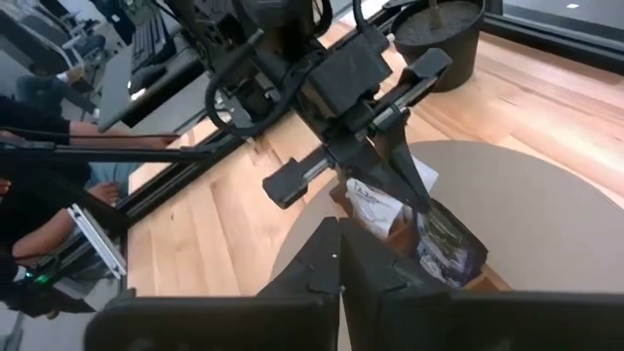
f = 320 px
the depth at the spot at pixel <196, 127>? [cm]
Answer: 74.7 cm.
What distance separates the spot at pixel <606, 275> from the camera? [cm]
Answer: 26.5 cm.
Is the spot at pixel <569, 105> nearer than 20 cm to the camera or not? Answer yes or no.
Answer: No.
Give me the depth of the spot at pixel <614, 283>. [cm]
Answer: 26.1 cm.
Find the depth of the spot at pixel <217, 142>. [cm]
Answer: 62.4 cm.
